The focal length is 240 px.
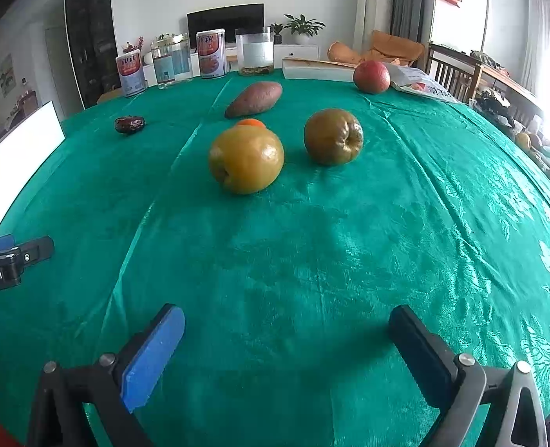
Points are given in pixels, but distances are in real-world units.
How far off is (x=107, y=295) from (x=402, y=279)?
175mm

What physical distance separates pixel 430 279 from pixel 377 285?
0.037 meters

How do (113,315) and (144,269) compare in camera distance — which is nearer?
(113,315)

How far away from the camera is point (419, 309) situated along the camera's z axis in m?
0.107

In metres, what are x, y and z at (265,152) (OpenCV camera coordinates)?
(-0.006, -0.045, 0.149)

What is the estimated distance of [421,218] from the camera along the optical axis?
15.3cm

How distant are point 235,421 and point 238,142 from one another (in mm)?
151

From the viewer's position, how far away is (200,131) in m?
0.255

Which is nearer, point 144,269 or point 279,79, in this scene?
point 144,269

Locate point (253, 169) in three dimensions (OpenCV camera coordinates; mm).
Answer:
(-14, -34, 149)

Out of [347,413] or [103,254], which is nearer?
[347,413]

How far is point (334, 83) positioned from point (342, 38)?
102.85 inches

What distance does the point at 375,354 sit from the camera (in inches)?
3.68

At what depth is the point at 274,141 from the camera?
0.156 metres

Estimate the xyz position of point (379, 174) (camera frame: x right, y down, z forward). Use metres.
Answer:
(0.088, -0.043, 0.189)

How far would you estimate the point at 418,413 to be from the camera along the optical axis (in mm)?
69

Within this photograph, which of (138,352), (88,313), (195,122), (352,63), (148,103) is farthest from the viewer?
(352,63)

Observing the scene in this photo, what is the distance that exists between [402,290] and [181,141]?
248 mm

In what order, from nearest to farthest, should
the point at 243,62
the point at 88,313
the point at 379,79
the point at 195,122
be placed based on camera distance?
the point at 88,313 → the point at 195,122 → the point at 379,79 → the point at 243,62

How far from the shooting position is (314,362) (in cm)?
9.3

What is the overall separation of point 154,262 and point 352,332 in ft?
0.389

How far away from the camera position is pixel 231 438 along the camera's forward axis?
0.069 m

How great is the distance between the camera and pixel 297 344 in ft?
0.328
